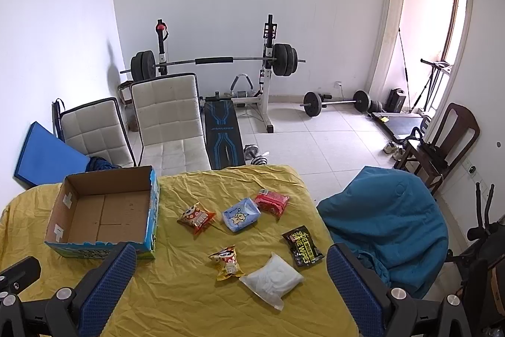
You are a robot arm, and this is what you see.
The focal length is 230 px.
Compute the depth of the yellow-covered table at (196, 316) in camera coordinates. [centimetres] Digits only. 45.2
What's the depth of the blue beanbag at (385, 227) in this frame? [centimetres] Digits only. 60.2
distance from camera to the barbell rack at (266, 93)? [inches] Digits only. 83.8
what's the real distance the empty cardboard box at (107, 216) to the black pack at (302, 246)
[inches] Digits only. 22.9
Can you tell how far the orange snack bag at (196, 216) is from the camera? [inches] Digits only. 24.1
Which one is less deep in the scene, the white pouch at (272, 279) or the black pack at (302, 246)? white pouch
